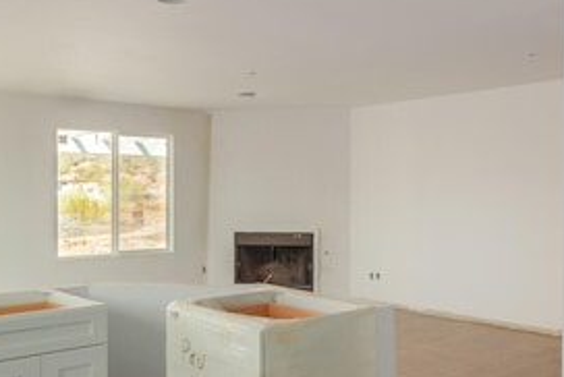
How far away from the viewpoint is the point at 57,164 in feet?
21.5

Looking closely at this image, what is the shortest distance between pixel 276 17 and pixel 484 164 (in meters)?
3.67

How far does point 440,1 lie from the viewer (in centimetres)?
348

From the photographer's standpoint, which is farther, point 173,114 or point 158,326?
point 173,114

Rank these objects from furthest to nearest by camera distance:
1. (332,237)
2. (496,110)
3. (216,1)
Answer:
(332,237)
(496,110)
(216,1)

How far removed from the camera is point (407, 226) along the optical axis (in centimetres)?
728

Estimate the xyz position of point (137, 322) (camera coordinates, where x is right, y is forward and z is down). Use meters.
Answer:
(-0.79, 3.18, 0.72)

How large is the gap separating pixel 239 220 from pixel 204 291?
468 cm

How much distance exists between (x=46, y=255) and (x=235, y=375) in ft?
15.7

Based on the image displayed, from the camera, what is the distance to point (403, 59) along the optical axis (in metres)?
4.97

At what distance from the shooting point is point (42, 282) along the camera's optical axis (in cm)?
644

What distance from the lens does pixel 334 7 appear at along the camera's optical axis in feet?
11.6

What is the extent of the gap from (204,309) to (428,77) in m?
3.95

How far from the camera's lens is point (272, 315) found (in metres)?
2.86

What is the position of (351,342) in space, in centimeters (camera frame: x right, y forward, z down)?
(27, 255, 64)

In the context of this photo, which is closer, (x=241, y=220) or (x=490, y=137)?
(x=490, y=137)

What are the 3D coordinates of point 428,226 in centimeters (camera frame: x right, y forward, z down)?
(161, 709, 44)

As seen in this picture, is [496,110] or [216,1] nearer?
[216,1]

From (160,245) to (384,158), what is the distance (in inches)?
117

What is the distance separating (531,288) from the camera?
248 inches

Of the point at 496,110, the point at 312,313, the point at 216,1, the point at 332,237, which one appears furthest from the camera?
the point at 332,237

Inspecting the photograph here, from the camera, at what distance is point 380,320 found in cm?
274

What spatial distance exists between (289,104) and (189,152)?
141cm
